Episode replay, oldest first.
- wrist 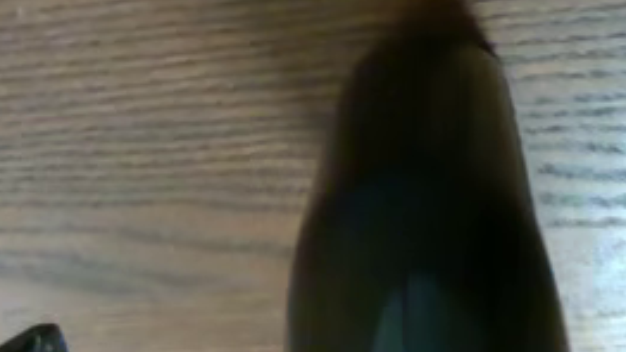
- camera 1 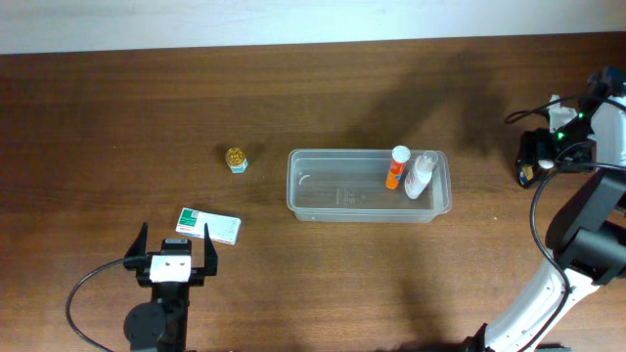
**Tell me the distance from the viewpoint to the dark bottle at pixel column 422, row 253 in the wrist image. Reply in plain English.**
The distance from the camera to the dark bottle at pixel column 422, row 253 in the wrist image is 8.4 cm.

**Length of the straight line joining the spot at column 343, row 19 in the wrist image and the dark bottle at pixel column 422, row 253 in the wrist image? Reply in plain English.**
The spot at column 343, row 19 in the wrist image and the dark bottle at pixel column 422, row 253 in the wrist image are 6.9 cm apart.

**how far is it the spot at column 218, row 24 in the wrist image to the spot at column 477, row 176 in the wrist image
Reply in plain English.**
The spot at column 477, row 176 in the wrist image lies at a distance from the spot at column 218, row 24 in the wrist image of about 7.2 cm.

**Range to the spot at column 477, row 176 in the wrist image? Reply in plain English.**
Looking through the camera, the spot at column 477, row 176 in the wrist image is about 9.2 cm away.

